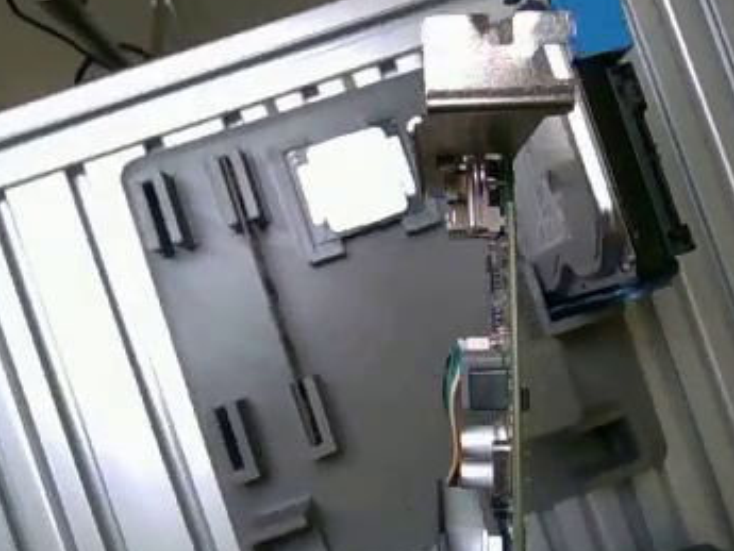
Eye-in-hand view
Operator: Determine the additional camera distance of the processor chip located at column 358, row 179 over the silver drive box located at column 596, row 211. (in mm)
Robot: 131
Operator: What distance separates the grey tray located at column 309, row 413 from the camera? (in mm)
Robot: 374
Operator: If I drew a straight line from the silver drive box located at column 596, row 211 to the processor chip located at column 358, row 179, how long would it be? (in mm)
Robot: 153
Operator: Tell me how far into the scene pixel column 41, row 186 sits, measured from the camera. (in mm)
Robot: 414
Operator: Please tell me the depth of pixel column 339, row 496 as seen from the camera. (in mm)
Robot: 392
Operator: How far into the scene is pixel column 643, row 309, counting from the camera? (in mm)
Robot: 405
